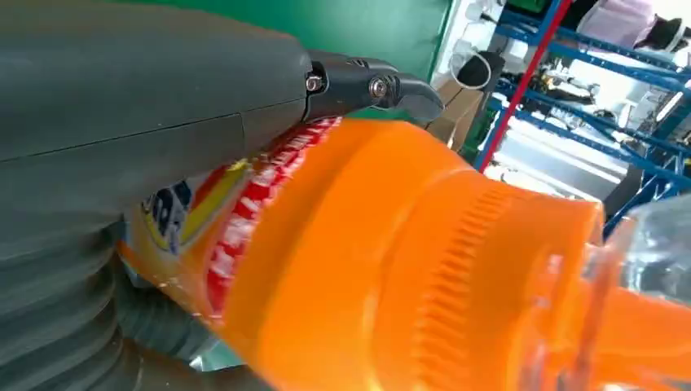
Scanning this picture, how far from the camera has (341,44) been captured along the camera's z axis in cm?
49.5
